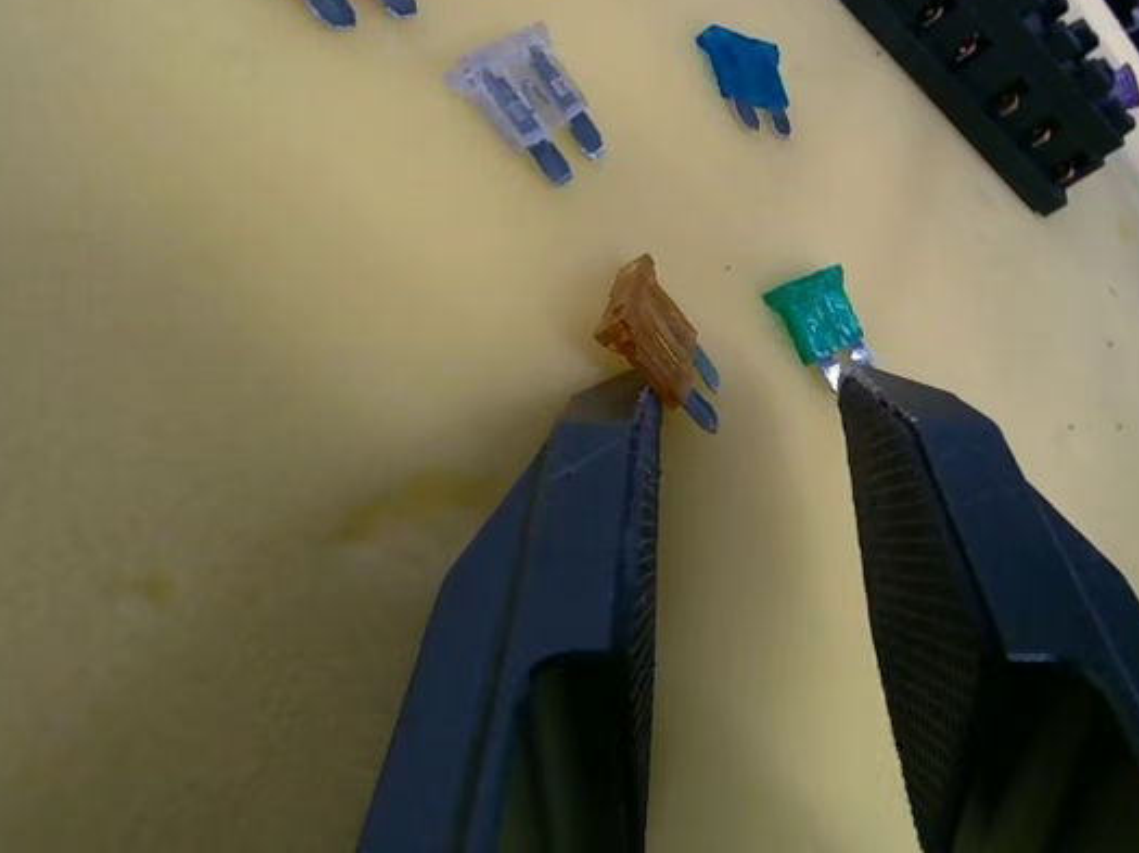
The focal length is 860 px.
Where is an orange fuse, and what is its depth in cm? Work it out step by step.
Position in the image: (658, 335)
Edges: (614, 283), (700, 426)
Apparent span = sqrt((700 - 614)^2 + (426 - 283)^2) = 167 px
Physical span ≈ 2.1 cm
Depth = focal length * physical span / apparent span = 860 * 2.1 / 167 = 10.8 cm
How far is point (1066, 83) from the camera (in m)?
0.23
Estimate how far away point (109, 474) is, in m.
0.07
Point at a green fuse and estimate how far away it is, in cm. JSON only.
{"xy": [814, 317], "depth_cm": 13.2}
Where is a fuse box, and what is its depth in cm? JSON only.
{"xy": [977, 24], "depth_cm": 22.1}
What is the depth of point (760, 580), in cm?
10.0
